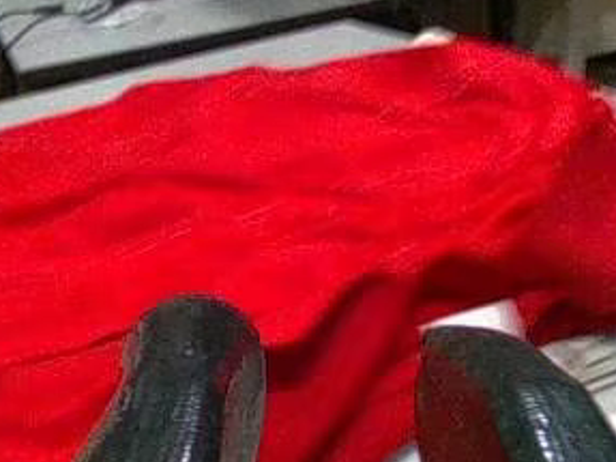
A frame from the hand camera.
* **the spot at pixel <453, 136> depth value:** 52.7cm
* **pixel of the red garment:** <220, 188>
